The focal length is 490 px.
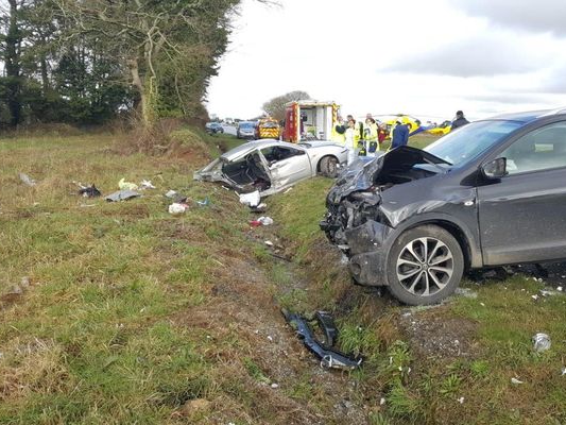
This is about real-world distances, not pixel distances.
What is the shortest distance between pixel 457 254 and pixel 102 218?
19.3 feet

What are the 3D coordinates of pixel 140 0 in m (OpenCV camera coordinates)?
(-7.27, -10.82, 24.98)

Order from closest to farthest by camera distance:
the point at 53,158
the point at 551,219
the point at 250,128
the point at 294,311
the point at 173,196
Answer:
the point at 551,219, the point at 294,311, the point at 173,196, the point at 53,158, the point at 250,128

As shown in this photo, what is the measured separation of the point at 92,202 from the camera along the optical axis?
9.92 metres

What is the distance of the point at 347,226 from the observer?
5.14 m

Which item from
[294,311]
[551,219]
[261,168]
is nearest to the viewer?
[551,219]

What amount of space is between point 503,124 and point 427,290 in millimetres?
1970

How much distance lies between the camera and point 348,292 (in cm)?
593

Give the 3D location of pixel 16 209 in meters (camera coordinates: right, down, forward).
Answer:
(-4.80, -0.05, 8.82)

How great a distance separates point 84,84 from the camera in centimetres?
3762

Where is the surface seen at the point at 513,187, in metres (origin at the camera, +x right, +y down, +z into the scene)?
(2.18, -0.24, 4.61)

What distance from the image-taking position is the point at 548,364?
364 cm

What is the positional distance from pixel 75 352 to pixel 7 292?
1626mm

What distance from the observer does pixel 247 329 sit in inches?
183

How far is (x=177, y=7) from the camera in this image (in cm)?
2422

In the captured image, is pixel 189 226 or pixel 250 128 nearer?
pixel 189 226

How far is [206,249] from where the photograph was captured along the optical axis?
6924 mm

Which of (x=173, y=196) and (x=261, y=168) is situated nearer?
(x=173, y=196)

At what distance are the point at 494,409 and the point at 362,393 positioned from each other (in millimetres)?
1181

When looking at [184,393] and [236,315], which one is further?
[236,315]

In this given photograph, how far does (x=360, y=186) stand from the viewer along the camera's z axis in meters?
5.32

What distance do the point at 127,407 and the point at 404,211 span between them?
282cm

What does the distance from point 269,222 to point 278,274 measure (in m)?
3.27
